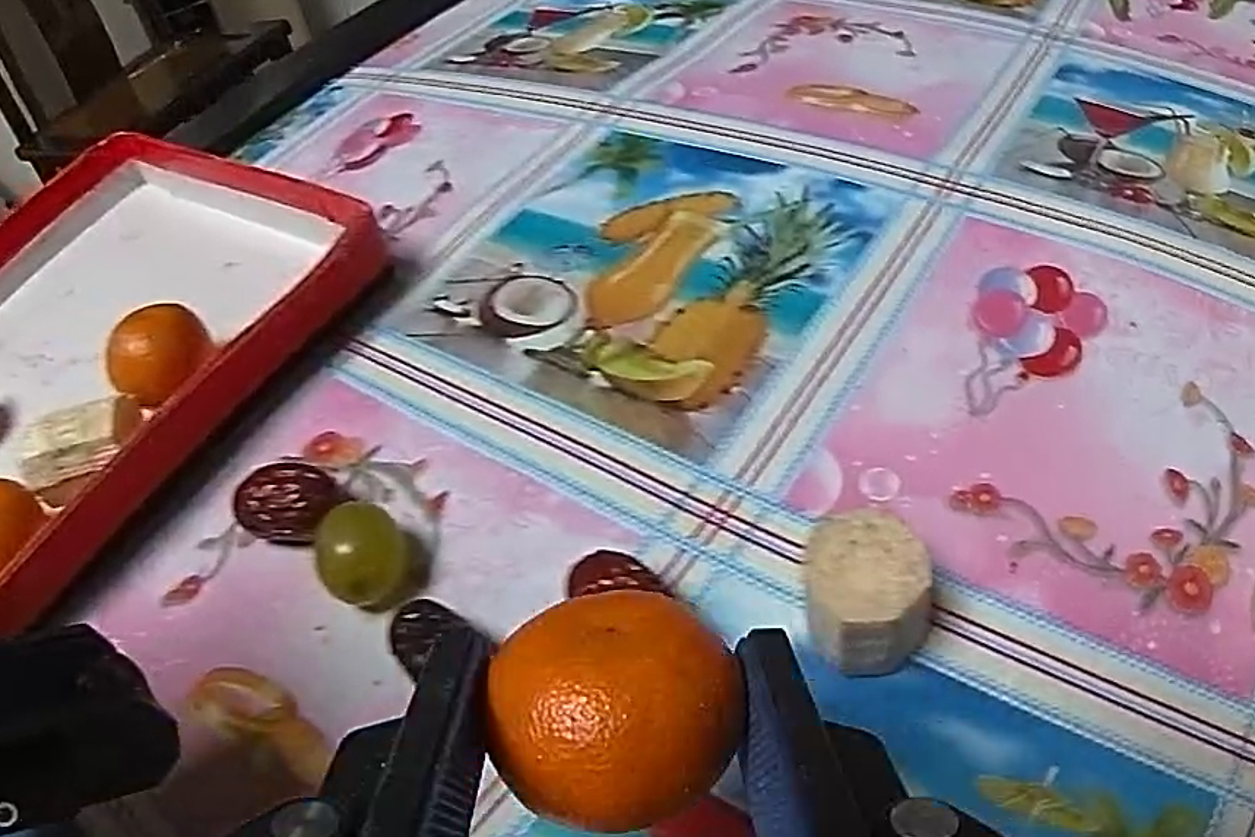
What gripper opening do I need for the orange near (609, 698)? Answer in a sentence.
A gripper closing on the orange near (609, 698) needs an opening of about 3.2 cm.
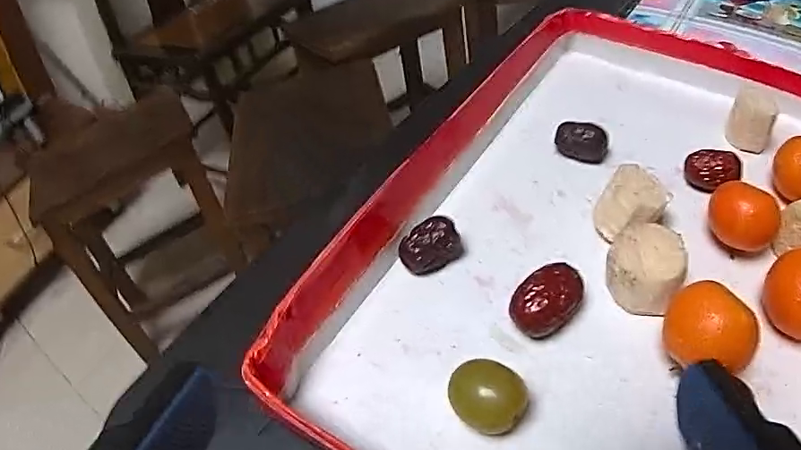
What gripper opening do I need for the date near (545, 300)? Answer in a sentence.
A gripper closing on the date near (545, 300) needs an opening of about 2.2 cm.
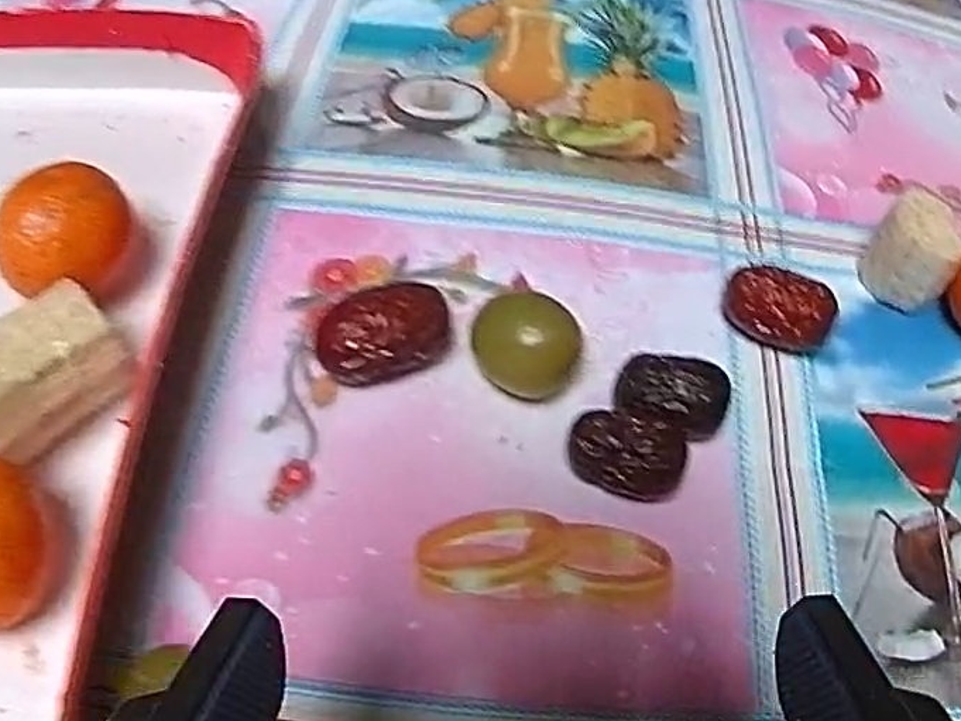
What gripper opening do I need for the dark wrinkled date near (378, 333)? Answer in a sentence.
A gripper closing on the dark wrinkled date near (378, 333) needs an opening of about 2.1 cm.
